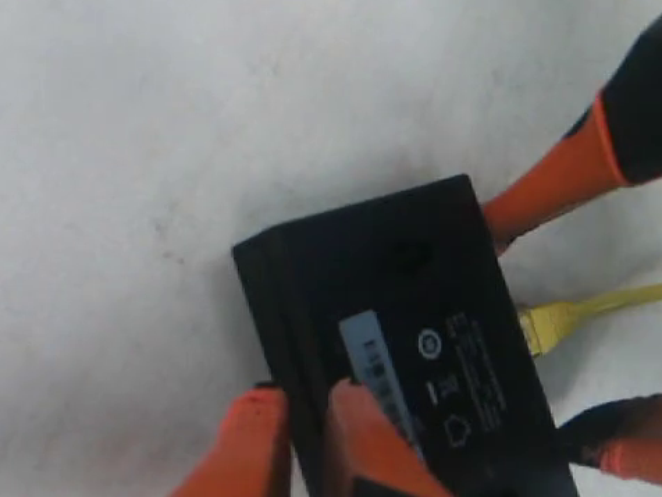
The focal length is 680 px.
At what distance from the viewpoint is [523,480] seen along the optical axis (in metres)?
0.15

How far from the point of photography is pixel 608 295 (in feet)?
0.68

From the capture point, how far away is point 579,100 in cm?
21.9

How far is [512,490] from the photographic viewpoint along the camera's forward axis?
0.471 feet

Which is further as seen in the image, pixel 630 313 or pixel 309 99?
pixel 630 313

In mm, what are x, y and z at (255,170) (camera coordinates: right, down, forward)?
(-17, -18, 153)

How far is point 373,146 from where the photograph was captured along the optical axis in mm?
172

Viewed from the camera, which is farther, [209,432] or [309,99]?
[309,99]

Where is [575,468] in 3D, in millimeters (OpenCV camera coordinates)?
(65, 58, 186)

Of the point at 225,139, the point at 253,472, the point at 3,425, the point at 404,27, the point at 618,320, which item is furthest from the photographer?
the point at 618,320

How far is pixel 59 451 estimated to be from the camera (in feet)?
0.40

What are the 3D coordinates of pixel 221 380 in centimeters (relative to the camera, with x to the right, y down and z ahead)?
(-2.2, 2.7, 14.0)

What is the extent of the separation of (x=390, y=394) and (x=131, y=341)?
2.01 inches

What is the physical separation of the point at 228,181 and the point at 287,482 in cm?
6.6

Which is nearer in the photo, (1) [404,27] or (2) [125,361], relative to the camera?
(2) [125,361]

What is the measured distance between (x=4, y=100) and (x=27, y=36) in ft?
0.05

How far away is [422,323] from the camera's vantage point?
0.14m

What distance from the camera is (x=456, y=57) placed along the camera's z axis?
0.636ft

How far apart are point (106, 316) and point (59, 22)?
0.06m

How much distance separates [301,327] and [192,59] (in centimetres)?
6.7

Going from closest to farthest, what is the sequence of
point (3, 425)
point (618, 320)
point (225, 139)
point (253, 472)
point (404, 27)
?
1. point (253, 472)
2. point (3, 425)
3. point (225, 139)
4. point (404, 27)
5. point (618, 320)

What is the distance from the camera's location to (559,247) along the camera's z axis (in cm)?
20.0
